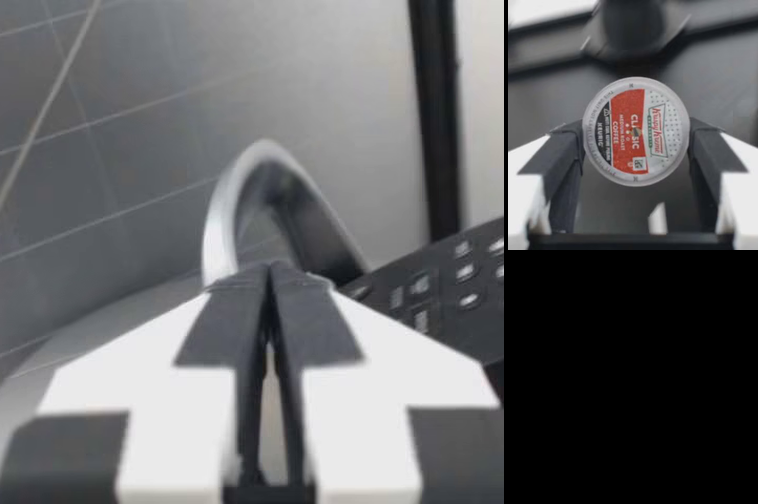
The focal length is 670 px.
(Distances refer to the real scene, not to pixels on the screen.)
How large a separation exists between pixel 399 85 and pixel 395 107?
0.042ft

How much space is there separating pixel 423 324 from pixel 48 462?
158 millimetres

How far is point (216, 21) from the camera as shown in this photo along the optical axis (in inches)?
12.70

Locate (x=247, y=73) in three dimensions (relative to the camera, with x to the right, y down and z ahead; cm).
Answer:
(-0.2, -9.1, 34.1)

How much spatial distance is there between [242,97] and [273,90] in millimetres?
18

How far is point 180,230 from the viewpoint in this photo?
1.179 ft

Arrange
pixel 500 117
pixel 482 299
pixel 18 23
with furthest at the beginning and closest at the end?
pixel 500 117 → pixel 18 23 → pixel 482 299

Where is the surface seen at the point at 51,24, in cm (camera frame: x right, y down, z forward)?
(-8.7, -9.9, 29.3)

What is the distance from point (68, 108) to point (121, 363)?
26.1cm

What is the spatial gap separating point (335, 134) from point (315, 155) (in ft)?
0.055

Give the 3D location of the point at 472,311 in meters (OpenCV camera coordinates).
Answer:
(0.063, 0.017, 0.190)

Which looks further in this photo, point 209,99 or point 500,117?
point 500,117

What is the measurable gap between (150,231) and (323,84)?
0.121 m

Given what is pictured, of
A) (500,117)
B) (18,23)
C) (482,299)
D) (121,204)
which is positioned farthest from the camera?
(500,117)

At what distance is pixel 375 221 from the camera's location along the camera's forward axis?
415mm

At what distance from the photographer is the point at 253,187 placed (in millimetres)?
207

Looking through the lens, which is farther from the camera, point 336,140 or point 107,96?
point 336,140

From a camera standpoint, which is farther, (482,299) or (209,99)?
(209,99)

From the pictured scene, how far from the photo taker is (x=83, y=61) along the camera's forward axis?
305mm

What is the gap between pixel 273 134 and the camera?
36.0 centimetres

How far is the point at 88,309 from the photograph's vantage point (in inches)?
13.93

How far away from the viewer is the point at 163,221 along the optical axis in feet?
1.158

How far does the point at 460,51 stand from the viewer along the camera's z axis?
0.374 metres
